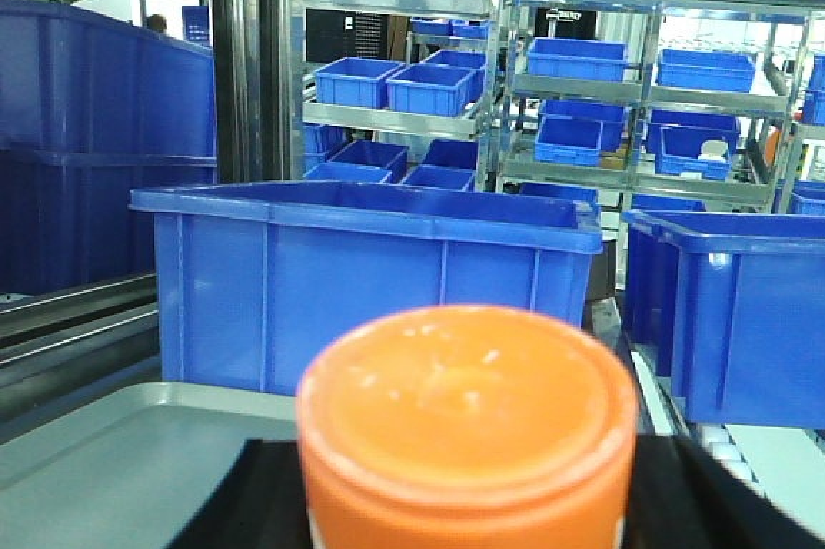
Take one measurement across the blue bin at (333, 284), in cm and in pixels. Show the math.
Real size ≈ 33.8 cm
Opposite edges: (159, 296), (588, 267)
Size in the image = √((588 − 159)² + (296 − 267)²) = 430 px
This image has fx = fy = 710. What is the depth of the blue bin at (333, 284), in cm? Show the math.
Depth = focal length × real size / size in the image = 710 × 33.8 / 430 = 55.8 cm
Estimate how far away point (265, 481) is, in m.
0.098
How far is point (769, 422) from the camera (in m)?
0.642
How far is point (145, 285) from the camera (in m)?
0.831
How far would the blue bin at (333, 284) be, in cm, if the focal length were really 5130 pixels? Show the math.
Depth = focal length × real size / size in the image = 5130 × 33.8 / 430 = 403.2 cm
